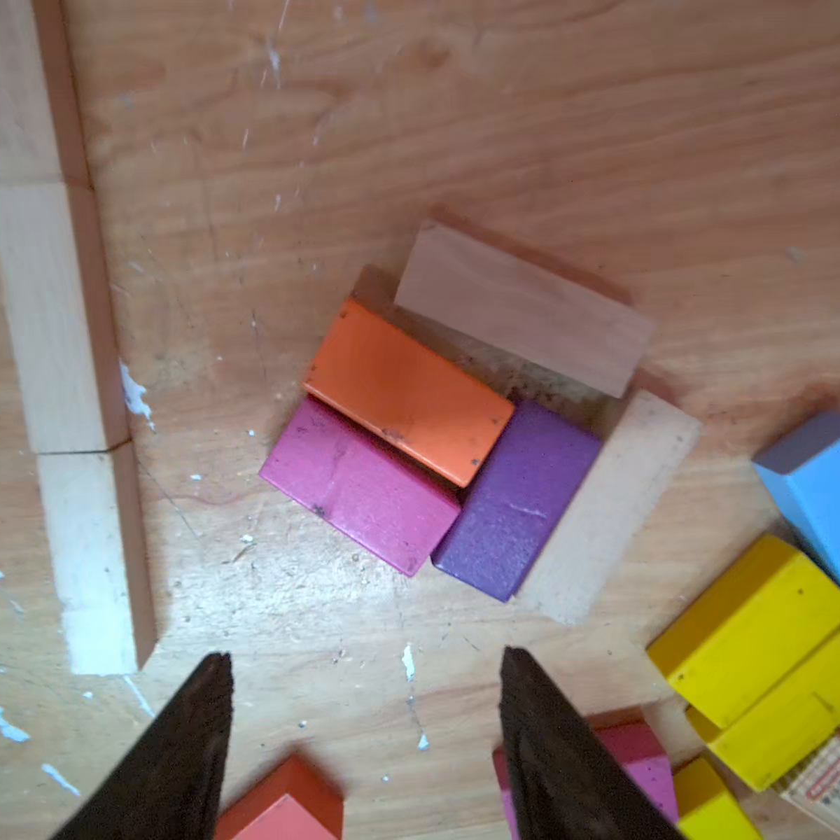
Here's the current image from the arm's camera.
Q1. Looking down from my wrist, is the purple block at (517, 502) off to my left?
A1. no

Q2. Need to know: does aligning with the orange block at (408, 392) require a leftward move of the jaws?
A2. no

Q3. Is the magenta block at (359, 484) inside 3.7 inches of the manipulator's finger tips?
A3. yes

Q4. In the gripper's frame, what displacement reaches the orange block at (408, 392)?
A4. 0.4 inches to the right; 1.1 inches up; 2.8 inches forward

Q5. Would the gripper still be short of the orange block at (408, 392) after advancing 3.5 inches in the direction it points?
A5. no

